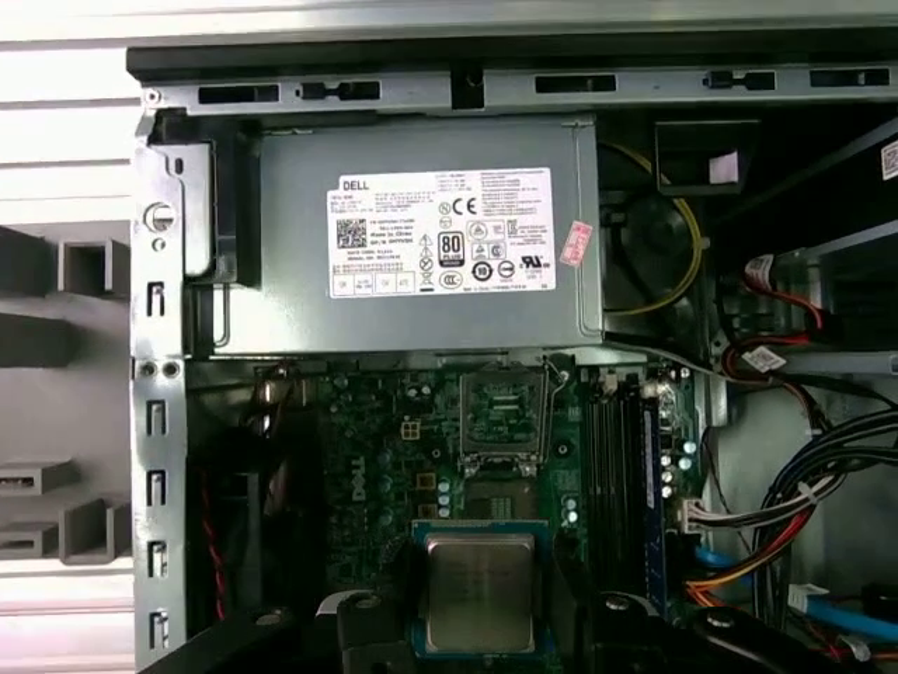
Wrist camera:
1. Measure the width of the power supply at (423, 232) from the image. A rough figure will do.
11 cm.
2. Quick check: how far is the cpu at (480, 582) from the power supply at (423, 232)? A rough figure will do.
11 cm.
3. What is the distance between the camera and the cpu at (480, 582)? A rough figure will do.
15 cm.
